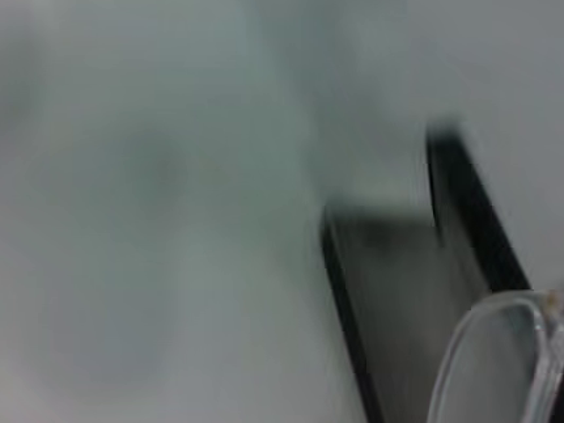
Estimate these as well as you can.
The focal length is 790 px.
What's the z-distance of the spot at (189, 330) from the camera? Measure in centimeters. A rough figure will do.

about 39 cm

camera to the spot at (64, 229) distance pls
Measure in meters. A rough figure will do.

about 0.41 m

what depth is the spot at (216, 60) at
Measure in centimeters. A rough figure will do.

about 54 cm

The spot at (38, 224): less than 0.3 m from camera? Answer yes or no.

no

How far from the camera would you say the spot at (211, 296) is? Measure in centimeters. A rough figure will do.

about 41 cm

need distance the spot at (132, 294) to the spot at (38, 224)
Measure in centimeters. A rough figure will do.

about 6 cm

